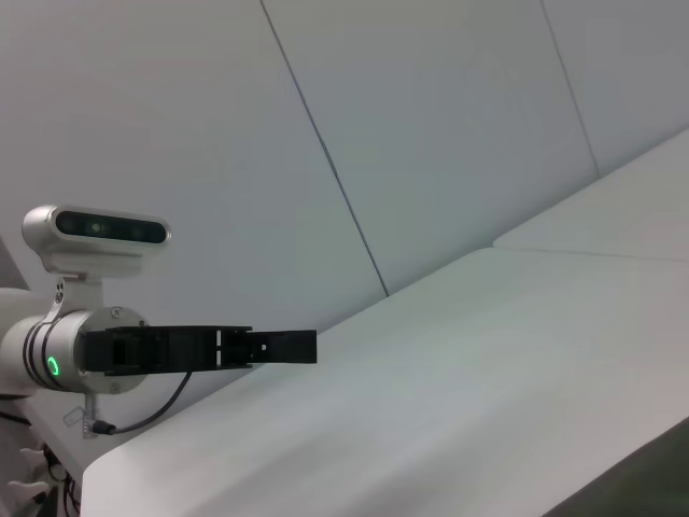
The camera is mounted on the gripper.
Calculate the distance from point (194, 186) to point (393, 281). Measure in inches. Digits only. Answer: 12.3
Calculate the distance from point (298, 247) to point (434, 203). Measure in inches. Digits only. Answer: 8.4
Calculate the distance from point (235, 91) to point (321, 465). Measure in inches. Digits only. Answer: 20.4
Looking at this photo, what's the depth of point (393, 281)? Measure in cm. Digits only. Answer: 95.8
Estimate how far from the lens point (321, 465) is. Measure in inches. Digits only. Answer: 21.4
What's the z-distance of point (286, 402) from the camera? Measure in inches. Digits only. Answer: 28.3
